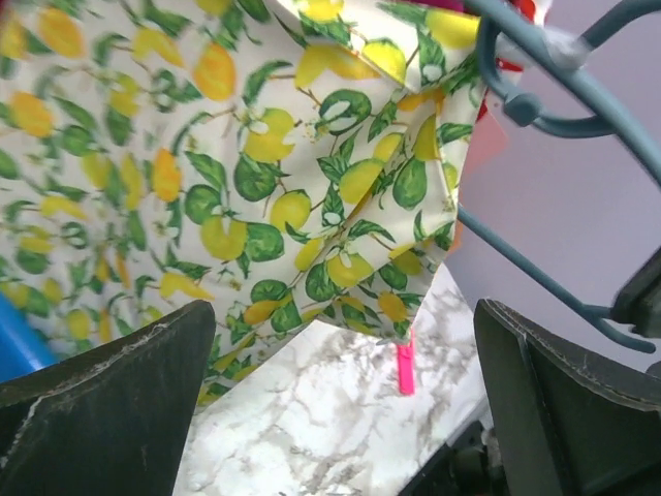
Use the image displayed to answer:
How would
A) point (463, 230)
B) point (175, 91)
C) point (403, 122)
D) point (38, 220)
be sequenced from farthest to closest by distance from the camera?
point (463, 230)
point (38, 220)
point (175, 91)
point (403, 122)

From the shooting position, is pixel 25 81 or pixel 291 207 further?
pixel 25 81

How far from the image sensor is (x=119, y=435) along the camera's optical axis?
9.3cm

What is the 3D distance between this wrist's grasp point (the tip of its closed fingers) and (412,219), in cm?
5.2

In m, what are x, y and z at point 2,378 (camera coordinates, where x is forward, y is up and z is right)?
(0.319, -0.089, -0.221)

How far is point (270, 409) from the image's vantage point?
516 millimetres

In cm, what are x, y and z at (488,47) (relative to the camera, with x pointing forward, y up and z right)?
(14.7, 6.8, 5.4)

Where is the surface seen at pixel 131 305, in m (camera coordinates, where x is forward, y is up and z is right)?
(0.280, -0.035, -0.119)

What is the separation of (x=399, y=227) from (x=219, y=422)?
37.9 centimetres

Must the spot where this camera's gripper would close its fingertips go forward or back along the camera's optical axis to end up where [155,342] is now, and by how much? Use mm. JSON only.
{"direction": "back", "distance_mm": 40}

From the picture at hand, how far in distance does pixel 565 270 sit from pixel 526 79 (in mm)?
343

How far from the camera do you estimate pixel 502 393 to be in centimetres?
11.7

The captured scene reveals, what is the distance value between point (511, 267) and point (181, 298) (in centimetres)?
71.6

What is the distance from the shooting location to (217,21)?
20.0 centimetres

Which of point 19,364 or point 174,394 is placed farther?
point 19,364

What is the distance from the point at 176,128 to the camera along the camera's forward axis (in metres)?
0.226

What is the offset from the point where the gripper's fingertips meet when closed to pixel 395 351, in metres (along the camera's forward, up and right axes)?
(0.530, -0.139, 0.095)

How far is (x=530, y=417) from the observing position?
0.320ft

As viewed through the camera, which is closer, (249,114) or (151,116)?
(249,114)

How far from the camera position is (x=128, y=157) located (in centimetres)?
25.4

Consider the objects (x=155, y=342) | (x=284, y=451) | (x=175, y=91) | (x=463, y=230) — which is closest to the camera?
(x=155, y=342)

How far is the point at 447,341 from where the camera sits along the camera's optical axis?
2.514 ft

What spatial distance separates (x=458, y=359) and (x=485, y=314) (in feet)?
2.214

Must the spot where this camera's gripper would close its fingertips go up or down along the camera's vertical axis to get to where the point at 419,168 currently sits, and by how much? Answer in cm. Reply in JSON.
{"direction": "up", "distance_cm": 5.1}

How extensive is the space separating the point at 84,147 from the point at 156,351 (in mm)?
211

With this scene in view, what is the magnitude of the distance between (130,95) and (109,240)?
0.291 feet

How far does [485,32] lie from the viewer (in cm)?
14.5
